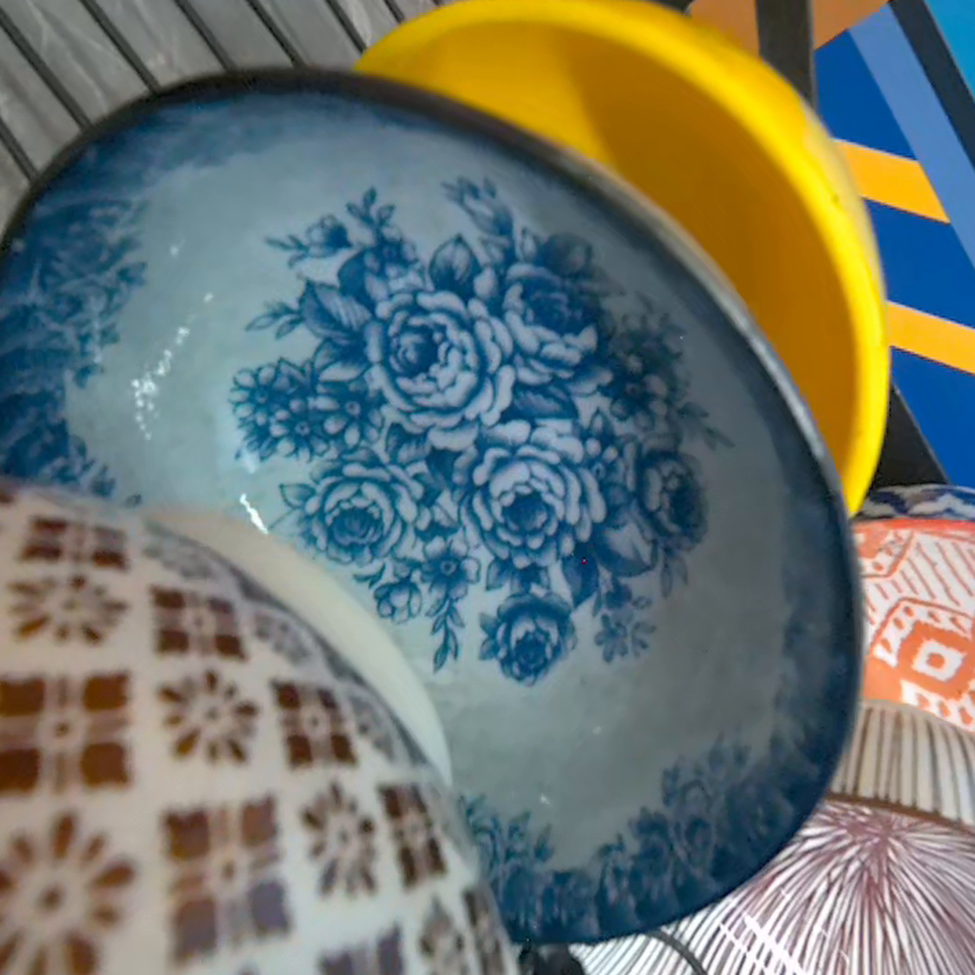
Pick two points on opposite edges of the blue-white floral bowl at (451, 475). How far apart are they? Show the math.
Real size ≈ 10.6 cm
Opposite edges: (98, 130), (823, 790)
Size in the image = sqrt((823 - 98)^2 + (790 - 130)^2) = 980 px
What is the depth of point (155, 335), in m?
0.139
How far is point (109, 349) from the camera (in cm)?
13.5
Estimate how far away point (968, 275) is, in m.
0.378
